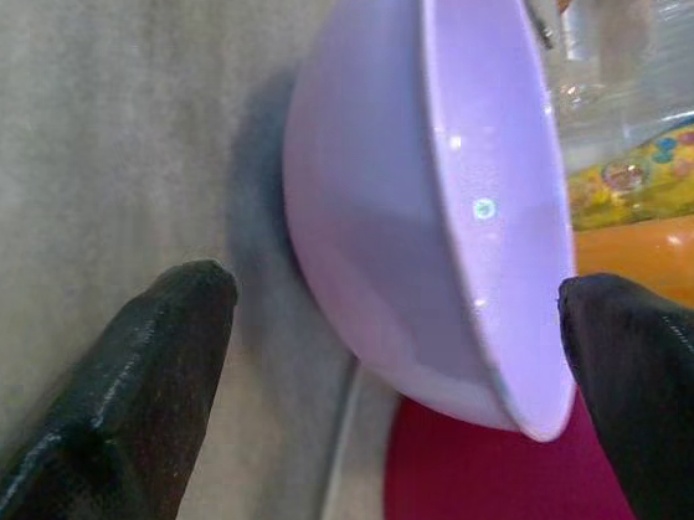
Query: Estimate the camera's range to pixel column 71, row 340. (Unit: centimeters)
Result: 8.3 cm
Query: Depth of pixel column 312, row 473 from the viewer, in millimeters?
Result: 138 mm
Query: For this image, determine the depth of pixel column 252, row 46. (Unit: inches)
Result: 5.4 in
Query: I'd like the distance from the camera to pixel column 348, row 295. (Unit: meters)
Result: 0.110 m
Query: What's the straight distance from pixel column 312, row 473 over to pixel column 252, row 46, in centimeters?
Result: 11.9 cm
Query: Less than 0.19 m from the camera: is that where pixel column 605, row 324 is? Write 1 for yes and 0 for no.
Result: 1
